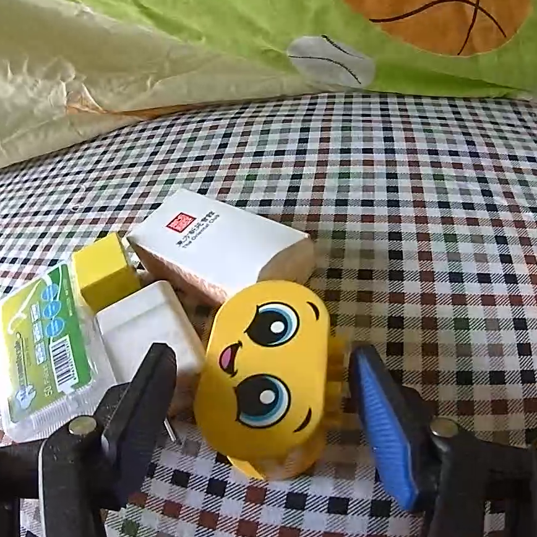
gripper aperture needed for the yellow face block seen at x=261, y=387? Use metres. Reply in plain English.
Edge to edge, the yellow face block seen at x=261, y=387 spans 0.037 m.
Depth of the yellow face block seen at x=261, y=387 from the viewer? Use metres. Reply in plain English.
The picture puts the yellow face block seen at x=261, y=387 at a depth of 0.104 m.
